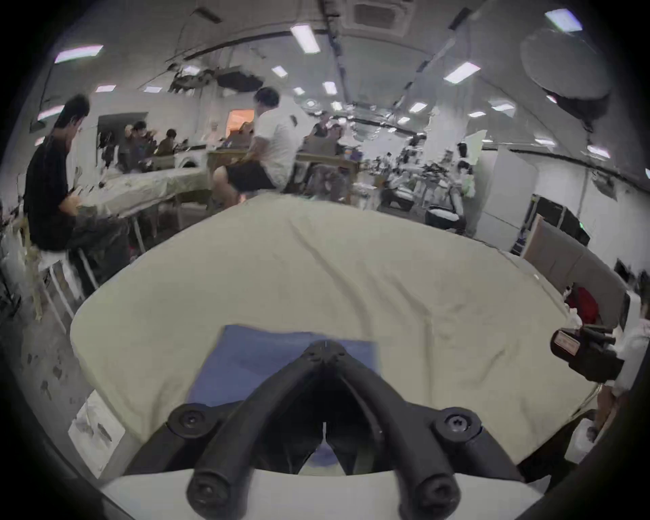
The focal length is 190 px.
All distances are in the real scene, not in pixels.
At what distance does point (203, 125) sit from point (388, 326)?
7898mm

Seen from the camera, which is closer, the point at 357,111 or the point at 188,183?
the point at 188,183

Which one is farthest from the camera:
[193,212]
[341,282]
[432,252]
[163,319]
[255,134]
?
[193,212]

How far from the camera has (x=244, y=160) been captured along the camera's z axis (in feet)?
4.114

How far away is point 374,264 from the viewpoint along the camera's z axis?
53.8 cm

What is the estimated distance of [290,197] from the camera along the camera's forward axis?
109.6 cm

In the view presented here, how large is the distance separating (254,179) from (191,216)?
1067mm

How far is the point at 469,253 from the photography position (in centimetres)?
78.9

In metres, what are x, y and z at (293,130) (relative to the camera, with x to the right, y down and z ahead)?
(-0.247, -1.004, 1.259)

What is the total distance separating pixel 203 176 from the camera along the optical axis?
4.676 ft

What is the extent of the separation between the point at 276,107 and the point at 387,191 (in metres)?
2.806

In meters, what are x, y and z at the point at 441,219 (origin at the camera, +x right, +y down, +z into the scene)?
(1.831, -0.652, 2.643)

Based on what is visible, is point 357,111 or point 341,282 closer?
point 341,282

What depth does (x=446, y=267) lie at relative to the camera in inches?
23.31

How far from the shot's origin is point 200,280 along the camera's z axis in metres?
0.368

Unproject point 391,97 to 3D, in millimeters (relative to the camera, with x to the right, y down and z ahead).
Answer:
(2585, -6446, 5523)

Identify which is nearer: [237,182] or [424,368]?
[424,368]

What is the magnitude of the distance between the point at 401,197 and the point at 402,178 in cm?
40.8

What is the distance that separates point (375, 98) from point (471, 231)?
21.913ft

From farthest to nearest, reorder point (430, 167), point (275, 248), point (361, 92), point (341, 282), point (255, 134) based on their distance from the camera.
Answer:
point (361, 92), point (430, 167), point (255, 134), point (275, 248), point (341, 282)

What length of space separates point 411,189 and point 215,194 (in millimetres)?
3607

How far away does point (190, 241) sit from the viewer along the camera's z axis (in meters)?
0.507

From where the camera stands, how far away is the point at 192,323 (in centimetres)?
27.2
